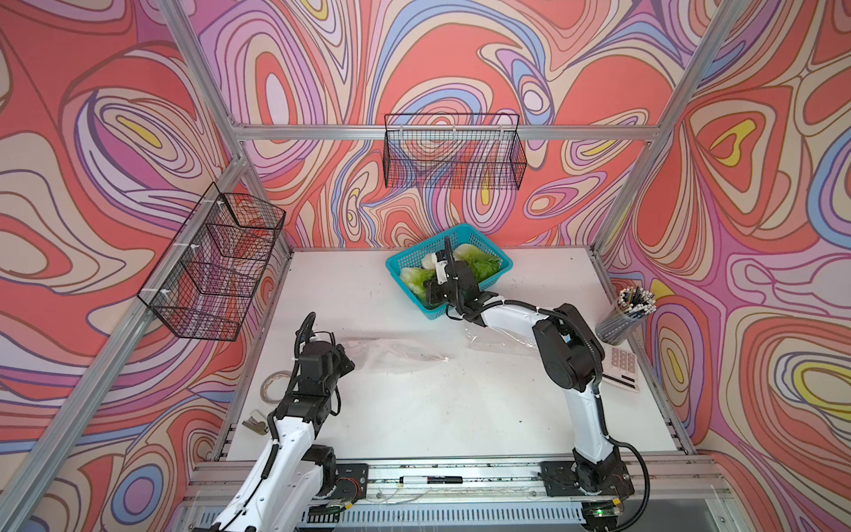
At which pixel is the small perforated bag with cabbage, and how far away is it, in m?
(392, 355), 0.756 m
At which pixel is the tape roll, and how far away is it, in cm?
(271, 375), 88.7 cm
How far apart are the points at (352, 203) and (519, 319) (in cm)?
73.1
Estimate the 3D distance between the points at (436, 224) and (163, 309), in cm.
82.0
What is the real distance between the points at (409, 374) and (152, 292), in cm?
61.0
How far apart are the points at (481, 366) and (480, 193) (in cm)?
56.4
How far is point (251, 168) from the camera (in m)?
0.974
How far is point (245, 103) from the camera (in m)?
0.860
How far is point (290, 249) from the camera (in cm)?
124.6
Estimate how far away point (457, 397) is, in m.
0.877
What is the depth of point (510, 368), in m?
0.935
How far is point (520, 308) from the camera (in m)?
0.659
